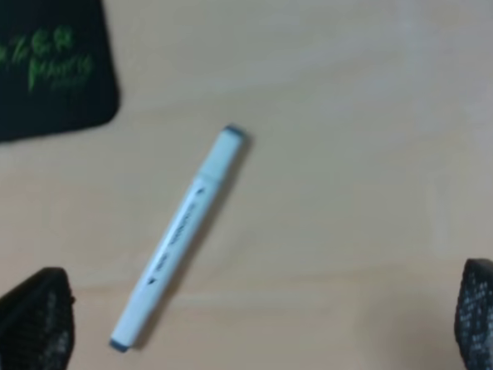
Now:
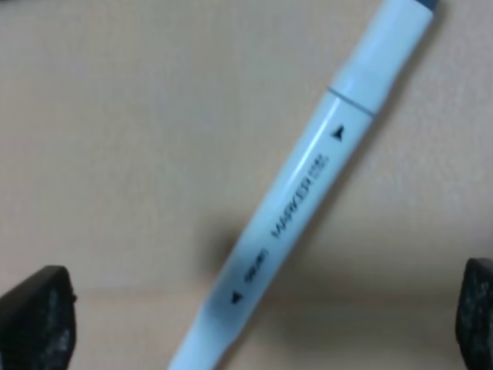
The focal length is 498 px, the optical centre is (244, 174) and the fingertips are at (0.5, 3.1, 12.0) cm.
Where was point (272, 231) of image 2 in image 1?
[171, 242]
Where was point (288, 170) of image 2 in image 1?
[177, 213]
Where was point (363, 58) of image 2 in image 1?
[211, 158]
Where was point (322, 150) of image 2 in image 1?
[194, 200]
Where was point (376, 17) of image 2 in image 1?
[216, 142]
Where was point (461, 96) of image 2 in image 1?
[267, 178]
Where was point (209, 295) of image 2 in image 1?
[138, 283]
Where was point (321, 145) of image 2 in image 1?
[193, 198]
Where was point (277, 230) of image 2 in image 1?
[174, 241]
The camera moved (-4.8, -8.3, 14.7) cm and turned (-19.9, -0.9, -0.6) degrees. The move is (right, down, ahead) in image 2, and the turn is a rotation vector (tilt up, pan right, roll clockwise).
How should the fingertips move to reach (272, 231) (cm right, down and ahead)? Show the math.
Match in image 1: (171, 242)
Lens distortion: small
Corrected for the turn = (171, 242) rotated by (19.9, 0.9, 0.6) degrees = (178, 66)
Shift in y = 66 - 231 = -165 px
Pixels from centre = 66 - 174 = -108 px
Depth = (focal length · move down - pixels from centre · move ahead) / shift = (498 · (-8.3) - (-108) · 14.7) / (-165) = (-4133.4 - (-1587.6)) / (-165) = -2545.8 / (-165) = 15.4 cm
Right of the camera = (x - centre x) · depth / focal length = (272 - 244) · 15.4 / 498 = 0.9 cm
Down from the camera = (y - centre y) · depth / focal length = (231 - 174) · 15.4 / 498 = 1.8 cm
From the fingertips = (right, down, depth) - fingertips = (0.9, 1.8, 15.4) - (0.5, 3.1, 12.0) = (0.4, -1.3, 3.4) cm
Is that point where the fingertips would close? no
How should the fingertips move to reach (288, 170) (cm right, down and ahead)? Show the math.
Match in image 1: (177, 213)
Lens distortion: small
Corrected for the turn = (177, 213) rotated by (19.9, 0.9, 0.6) degrees = (183, 36)
Shift in y = 36 - 170 = -134 px
Pixels from centre = 36 - 174 = -138 px
Depth = (focal length · move down - pixels from centre · move ahead) / shift = (498 · (-8.3) - (-138) · 14.7) / (-134) = (-4133.4 - (-2028.6)) / (-134) = -2104.8 / (-134) = 15.7 cm
Right of the camera = (x - centre x) · depth / focal length = (288 - 244) · 15.7 / 498 = 1.4 cm
Down from the camera = (y - centre y) · depth / focal length = (170 - 174) · 15.7 / 498 = -0.1 cm
From the fingertips = (right, down, depth) - fingertips = (1.4, -0.1, 15.7) - (0.5, 3.1, 12.0) = (0.9, -3.2, 3.7) cm
Is that point where the fingertips would close? no
